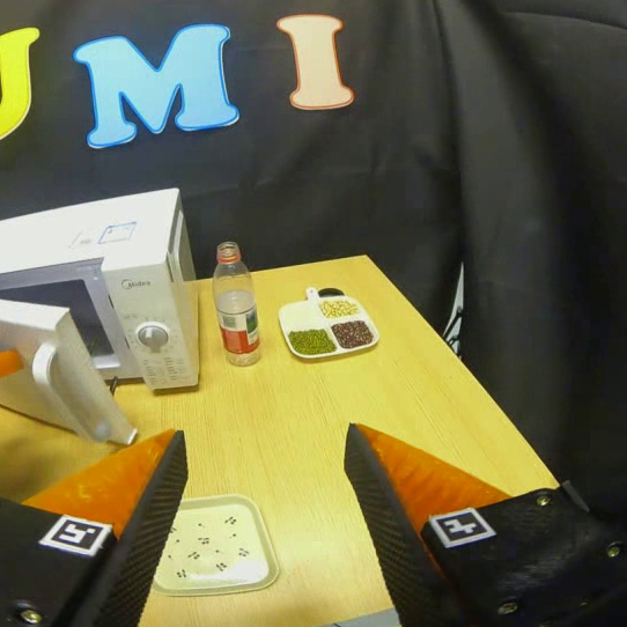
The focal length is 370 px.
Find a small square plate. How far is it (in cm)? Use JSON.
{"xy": [211, 547], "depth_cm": 30.1}
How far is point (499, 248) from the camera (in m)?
0.689
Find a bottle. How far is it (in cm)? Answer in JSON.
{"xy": [236, 305], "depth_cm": 51.0}
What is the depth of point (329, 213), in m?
0.837
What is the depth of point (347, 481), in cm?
36.7
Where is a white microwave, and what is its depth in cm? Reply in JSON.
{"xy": [95, 256], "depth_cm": 42.9}
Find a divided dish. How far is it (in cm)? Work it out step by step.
Pixel: (326, 325)
Opposite edges: (282, 331), (367, 312)
Span in the image = √((367 − 282)² + (331 − 312)²) = 87 px
Physical span ≈ 15.2 cm
Distance = focal length × physical span ÷ span in the image = 370 × 15.2 ÷ 87 = 64.6 cm
